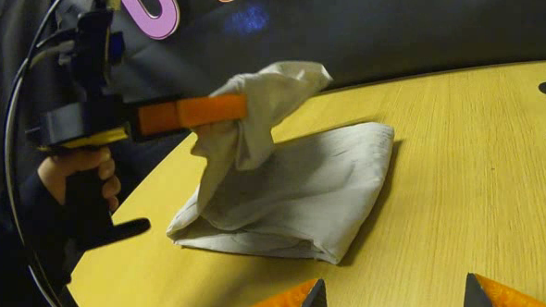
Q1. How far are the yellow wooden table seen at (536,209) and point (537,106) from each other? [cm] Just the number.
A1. 22.0

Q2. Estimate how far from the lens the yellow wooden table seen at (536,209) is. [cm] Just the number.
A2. 18.8

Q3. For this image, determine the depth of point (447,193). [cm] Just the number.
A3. 27.2

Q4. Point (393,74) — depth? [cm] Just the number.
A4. 57.7

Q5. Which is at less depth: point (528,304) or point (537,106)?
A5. point (528,304)

